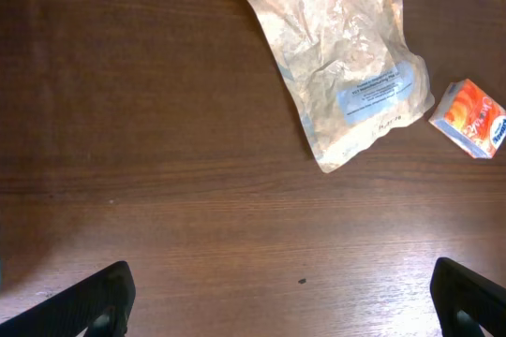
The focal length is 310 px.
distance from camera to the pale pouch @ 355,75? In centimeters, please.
around 28.4 centimeters
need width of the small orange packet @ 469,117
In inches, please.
around 3.0 inches
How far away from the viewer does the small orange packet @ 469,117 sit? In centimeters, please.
around 30.8 centimeters
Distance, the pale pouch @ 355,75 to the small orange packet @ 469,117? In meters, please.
around 0.130 meters
